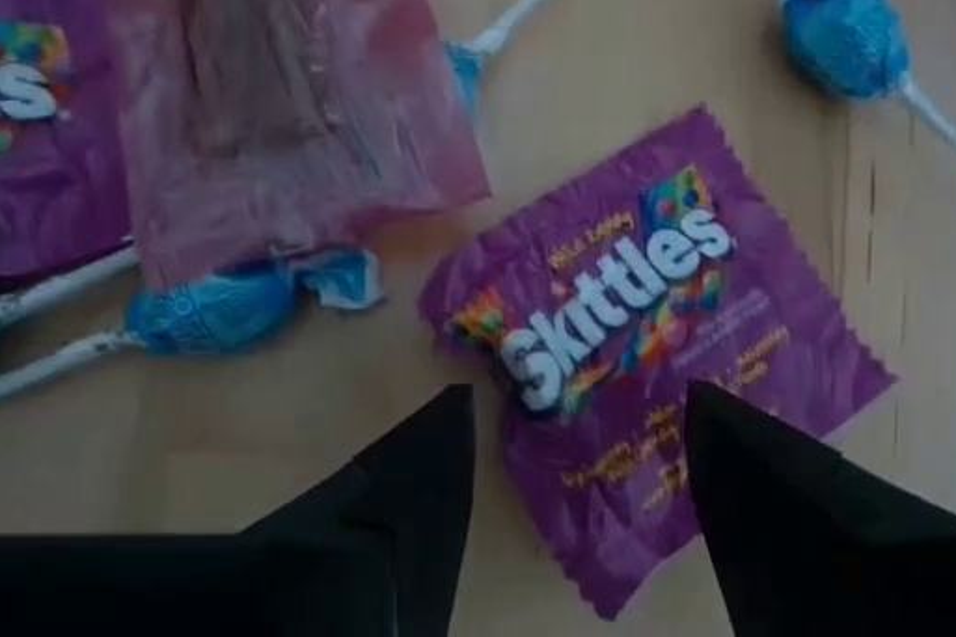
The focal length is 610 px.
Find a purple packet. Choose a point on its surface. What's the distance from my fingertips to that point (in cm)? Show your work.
Where the fingertips would meet: at (569, 410), depth ≈ 10.9 cm
Purple packet: at (638, 289), depth ≈ 11.8 cm
Forward = object depth - fingertip depth = 11.8 - 10.9 = 0.9 cm
Right of the fingertips ≈ 1.4 cm
Down from the fingertips ≈ -2.2 cm
Total distance = √(forward² + right² + down²) = √(0.9² + 1.4² + (-2.2)²) = 2.8 cm
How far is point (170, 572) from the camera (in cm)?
3.7
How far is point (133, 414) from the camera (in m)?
0.110
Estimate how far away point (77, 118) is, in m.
0.107
